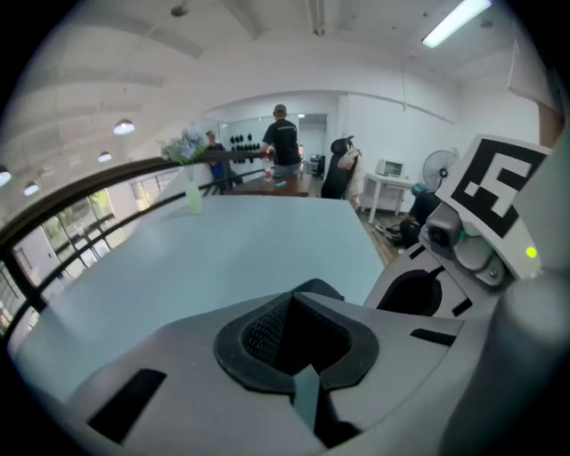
Work out how far the surface at (379, 292) is from the surface at (321, 165). A rough figure will do.
Straight-line distance, the surface at (379, 292) to the surface at (321, 165): 478 cm.
What is the depth value of the surface at (291, 246)? A rough figure will do.
The surface at (291, 246) is at a depth of 30 cm.
When you look at this photo, can you tell me which of the two, the surface at (379, 292) or the surface at (321, 165), is positioned farther away from the camera that took it?
In terms of distance to the camera, between the surface at (379, 292) and the surface at (321, 165) the larger belongs to the surface at (321, 165).
Which is the far one, the surface at (240, 234) or the surface at (287, 283)?
Given the surface at (240, 234) and the surface at (287, 283), the farther one from the lens is the surface at (240, 234).
What's the camera depth reading for the surface at (371, 131)? A rough figure will do.
The picture puts the surface at (371, 131) at a depth of 188 cm.
What's the distance from my viewpoint to the surface at (358, 126)? A rough figure will do.
The z-distance from the camera to the surface at (358, 126) is 193 cm.
